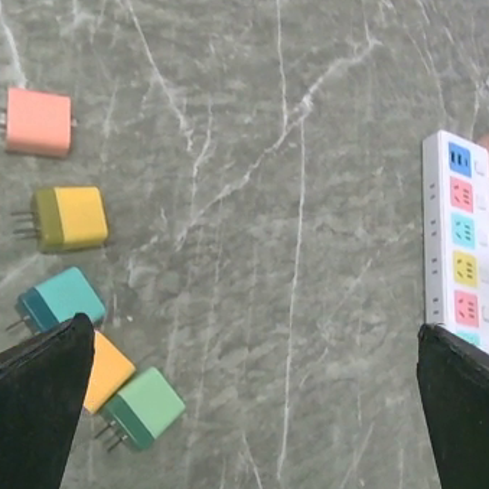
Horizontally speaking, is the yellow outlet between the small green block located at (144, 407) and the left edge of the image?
no
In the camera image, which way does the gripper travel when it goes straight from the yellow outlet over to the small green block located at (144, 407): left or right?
left
